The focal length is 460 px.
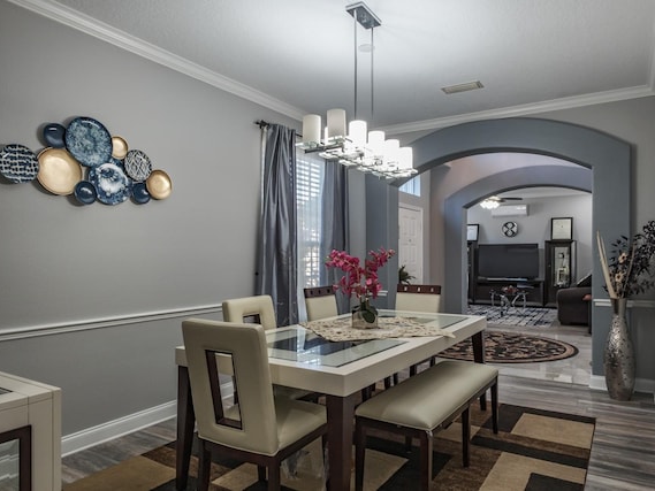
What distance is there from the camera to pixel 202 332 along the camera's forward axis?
2067 millimetres

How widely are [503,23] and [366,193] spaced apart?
2.97 m

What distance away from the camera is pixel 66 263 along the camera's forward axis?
303cm

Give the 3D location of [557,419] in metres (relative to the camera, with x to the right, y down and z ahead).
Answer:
(1.80, 1.36, 3.56)

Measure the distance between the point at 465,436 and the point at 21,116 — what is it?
128 inches

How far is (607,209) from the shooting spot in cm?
432

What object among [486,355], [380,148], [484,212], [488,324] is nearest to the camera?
[380,148]

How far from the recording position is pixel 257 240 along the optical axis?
4480mm

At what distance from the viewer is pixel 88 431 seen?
3.13 metres

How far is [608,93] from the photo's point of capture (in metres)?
4.32

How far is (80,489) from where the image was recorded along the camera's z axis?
256 cm

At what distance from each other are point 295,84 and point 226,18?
1.23 metres

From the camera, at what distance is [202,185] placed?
13.0 feet

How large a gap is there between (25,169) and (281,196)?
221 cm

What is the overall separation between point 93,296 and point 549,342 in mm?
6113

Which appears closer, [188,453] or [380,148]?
[188,453]

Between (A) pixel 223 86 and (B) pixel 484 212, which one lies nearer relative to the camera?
(A) pixel 223 86

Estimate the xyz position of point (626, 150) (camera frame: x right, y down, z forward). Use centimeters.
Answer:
(281, -90, 427)

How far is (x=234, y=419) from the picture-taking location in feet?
7.37

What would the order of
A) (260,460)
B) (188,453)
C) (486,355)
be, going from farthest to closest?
(486,355)
(188,453)
(260,460)

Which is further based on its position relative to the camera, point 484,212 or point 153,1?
point 484,212

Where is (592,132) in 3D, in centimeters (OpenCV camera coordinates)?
(259, -110, 444)

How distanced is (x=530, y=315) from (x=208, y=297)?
790 cm
